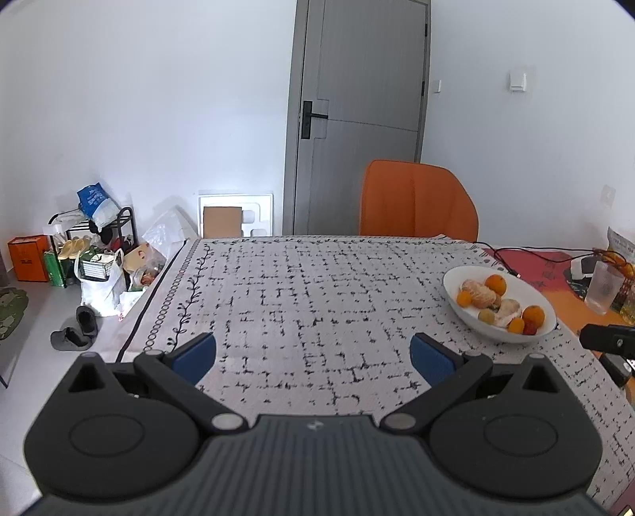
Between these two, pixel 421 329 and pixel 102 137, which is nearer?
pixel 421 329

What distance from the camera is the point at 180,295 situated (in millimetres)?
408

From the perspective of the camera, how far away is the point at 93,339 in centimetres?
120.2

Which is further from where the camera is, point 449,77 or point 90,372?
point 449,77

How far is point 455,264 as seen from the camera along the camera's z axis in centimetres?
56.7

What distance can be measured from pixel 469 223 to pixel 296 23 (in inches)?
58.52

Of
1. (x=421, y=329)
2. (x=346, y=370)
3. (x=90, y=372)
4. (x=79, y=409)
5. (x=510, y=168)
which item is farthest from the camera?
(x=510, y=168)

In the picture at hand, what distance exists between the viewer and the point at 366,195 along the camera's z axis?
0.833 meters

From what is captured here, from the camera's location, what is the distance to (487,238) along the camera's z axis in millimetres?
1240

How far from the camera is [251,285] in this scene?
44.8 cm

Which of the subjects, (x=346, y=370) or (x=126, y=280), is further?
(x=126, y=280)

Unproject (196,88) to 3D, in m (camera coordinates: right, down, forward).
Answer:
(-0.699, -1.039, 1.415)

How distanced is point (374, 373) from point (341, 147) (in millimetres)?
1647

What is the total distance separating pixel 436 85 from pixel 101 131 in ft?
7.074

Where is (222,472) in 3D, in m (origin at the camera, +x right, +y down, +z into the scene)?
(-0.017, 0.038, 0.042)

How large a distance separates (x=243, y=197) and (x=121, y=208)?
84.6 centimetres

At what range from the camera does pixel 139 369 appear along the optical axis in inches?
3.01

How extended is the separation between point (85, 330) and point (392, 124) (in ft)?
7.229

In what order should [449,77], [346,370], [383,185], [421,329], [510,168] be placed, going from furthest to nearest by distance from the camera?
[449,77] > [510,168] > [383,185] > [421,329] > [346,370]

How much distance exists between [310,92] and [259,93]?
0.302 m

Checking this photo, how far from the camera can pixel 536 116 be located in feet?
2.689

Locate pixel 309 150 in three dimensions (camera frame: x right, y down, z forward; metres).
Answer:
(-0.033, -0.692, 1.696)

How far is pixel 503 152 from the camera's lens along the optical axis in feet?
3.481
